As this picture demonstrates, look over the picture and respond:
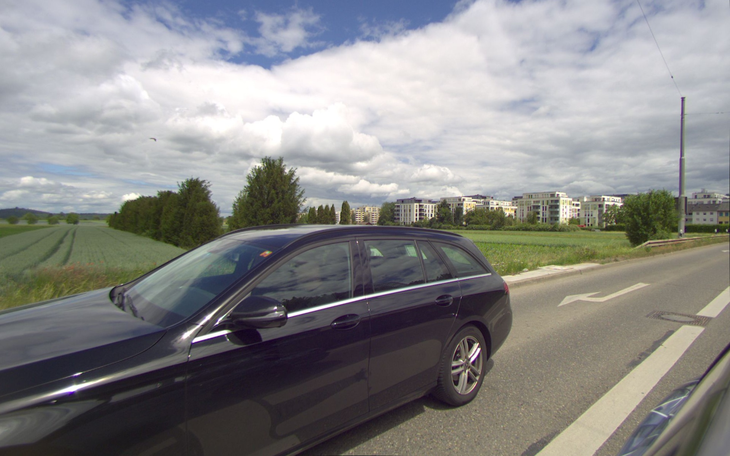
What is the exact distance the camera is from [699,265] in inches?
554

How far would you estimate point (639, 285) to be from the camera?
30.4ft

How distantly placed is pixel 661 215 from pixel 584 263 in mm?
14192

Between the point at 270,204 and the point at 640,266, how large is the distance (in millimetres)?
14786

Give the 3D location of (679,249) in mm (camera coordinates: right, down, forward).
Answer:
(17271, 1360, 20414)

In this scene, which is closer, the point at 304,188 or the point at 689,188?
the point at 304,188

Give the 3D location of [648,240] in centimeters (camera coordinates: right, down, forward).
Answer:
(1724, 96, 2253)

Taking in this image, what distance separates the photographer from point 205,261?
10.4ft

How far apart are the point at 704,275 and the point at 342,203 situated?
20.9 m

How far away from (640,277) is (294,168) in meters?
13.6

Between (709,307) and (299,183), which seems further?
(299,183)

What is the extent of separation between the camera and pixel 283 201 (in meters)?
17.3

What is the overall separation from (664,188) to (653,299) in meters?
19.4

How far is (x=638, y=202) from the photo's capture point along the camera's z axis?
75.6 feet

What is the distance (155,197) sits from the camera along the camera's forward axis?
4041 cm

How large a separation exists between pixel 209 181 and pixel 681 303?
32.0m

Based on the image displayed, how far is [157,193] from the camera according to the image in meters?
41.1

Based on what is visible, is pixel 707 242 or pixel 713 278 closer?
pixel 713 278

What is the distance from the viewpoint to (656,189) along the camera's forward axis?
73.4ft

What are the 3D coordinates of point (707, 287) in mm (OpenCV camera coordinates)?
(8335, 1480, 9056)

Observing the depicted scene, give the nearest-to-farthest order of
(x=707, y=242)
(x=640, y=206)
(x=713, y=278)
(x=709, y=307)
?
(x=709, y=307) → (x=713, y=278) → (x=640, y=206) → (x=707, y=242)

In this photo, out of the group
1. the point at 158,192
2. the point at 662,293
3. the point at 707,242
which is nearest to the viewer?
the point at 662,293

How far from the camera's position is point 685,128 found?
27.8m
